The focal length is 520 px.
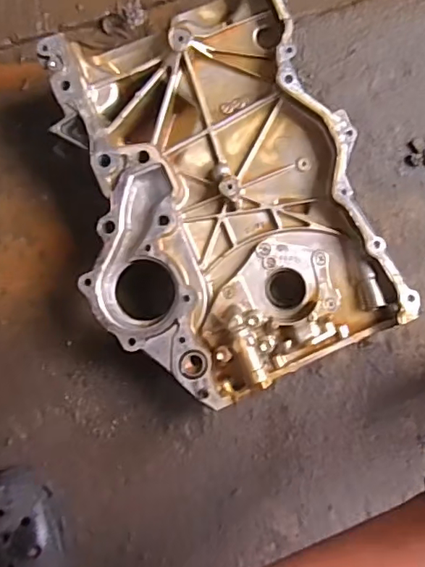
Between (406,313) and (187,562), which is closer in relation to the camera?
(406,313)

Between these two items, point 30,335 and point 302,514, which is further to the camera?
point 30,335

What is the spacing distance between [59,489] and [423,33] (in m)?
0.63

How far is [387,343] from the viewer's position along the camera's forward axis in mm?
537

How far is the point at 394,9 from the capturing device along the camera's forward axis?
563 millimetres

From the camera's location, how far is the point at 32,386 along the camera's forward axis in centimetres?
59.8

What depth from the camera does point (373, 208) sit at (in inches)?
21.78

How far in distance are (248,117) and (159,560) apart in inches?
17.75

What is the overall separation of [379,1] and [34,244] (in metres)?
0.49

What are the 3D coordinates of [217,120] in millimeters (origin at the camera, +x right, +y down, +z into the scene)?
(6, -171, 534)

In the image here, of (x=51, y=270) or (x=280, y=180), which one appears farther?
(x=51, y=270)

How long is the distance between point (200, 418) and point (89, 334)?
0.486 feet

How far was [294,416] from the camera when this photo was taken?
552 millimetres

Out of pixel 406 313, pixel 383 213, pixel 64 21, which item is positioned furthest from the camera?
pixel 64 21

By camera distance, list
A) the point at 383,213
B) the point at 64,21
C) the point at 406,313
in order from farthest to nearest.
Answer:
the point at 64,21
the point at 383,213
the point at 406,313

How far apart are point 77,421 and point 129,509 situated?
102 millimetres

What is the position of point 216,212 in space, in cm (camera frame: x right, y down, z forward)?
(0.5, -7.4, 53.4)

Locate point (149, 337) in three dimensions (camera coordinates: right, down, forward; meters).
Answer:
(-0.057, 0.048, 0.513)

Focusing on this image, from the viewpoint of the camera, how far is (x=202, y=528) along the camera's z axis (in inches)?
22.02

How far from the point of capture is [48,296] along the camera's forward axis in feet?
1.98

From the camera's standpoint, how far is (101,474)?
578 mm

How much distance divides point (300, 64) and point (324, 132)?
0.12 m

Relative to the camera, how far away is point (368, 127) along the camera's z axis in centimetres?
55.9
